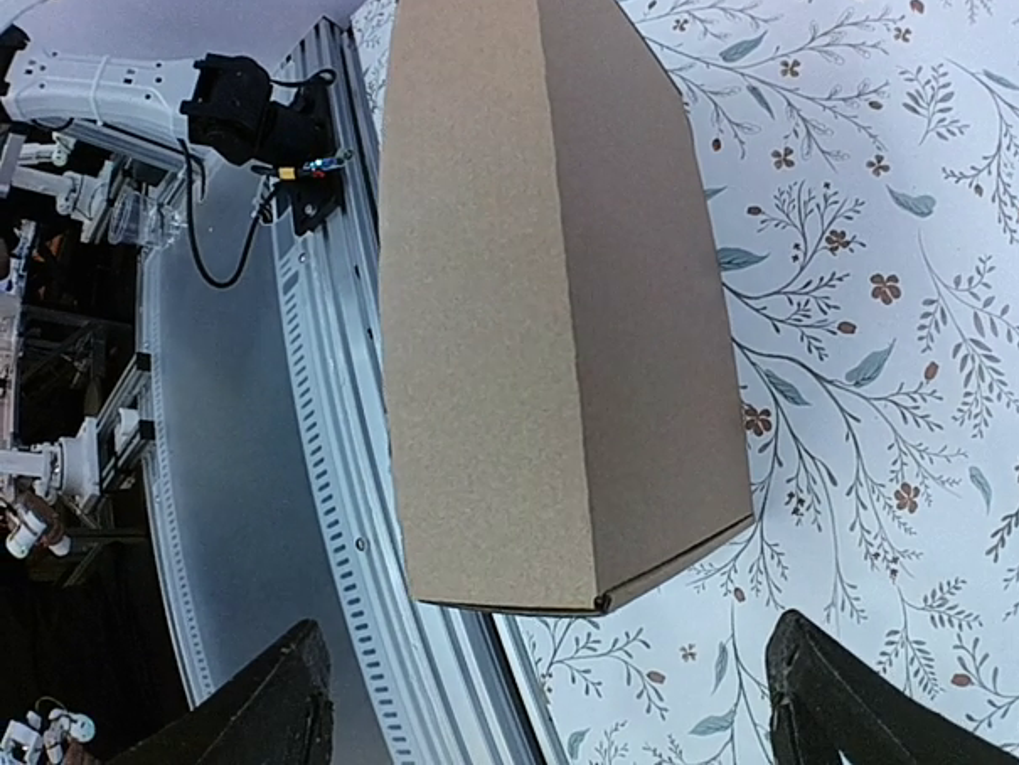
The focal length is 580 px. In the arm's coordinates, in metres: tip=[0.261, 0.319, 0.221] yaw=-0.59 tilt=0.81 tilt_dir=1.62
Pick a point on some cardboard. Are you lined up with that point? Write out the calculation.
Cardboard: at (570, 469)
Spot straight below the gripper: (768, 522)
Gap right in the picture ~ -0.013 m
Gap up in the picture ~ 0.034 m
Picture right, in the arm's axes = (cos(yaw), sin(yaw)) = (cos(-0.59), sin(-0.59)) = (0.831, -0.556)
Picture up, in the arm's axes = (-sin(yaw), cos(yaw)) = (0.556, 0.831)
Move = gap right * picture right + gap up * picture up = -0.013 * (0.831, -0.556) + 0.034 * (0.556, 0.831) = (0.008, 0.035) m
Goal = tip + move = (0.261, 0.319) + (0.008, 0.035) = (0.269, 0.354) m
Distance to move = sqrt(0.008**2 + 0.035**2) = 0.036 m
Lined up (within 0.02 m)? 0.036 >= 0.02, so no
